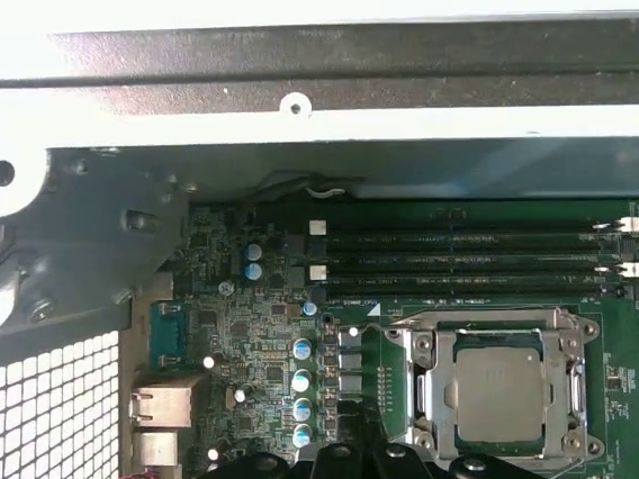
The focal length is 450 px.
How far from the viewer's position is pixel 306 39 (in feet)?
0.23

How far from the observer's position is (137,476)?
18.6 centimetres

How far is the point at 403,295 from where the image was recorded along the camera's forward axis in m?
0.21

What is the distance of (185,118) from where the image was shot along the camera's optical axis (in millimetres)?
72

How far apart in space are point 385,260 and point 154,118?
0.16 meters

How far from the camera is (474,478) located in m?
0.10

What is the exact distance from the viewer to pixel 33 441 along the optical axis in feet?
0.43

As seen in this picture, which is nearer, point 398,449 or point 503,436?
point 398,449

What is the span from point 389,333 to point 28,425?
0.15m

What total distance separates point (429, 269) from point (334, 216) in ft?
0.17

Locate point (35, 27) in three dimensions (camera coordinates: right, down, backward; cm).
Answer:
(-4.6, -3.4, -7.2)

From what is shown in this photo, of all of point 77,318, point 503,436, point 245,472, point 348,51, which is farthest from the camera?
point 503,436

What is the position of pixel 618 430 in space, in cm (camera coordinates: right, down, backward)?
(14.2, 9.1, -20.8)

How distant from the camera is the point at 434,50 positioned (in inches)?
2.70

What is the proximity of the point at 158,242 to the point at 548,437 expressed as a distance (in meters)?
0.19

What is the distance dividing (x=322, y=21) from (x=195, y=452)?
0.672ft

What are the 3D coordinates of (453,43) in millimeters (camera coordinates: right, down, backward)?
(21, -31, -68)

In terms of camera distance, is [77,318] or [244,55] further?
[77,318]

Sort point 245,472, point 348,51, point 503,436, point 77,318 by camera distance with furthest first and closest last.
1. point 503,436
2. point 77,318
3. point 245,472
4. point 348,51

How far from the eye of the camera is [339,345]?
211 mm

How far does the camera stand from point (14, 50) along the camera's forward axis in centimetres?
7.2

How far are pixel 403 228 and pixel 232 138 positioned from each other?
6.09 inches

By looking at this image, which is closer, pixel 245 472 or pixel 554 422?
pixel 245 472
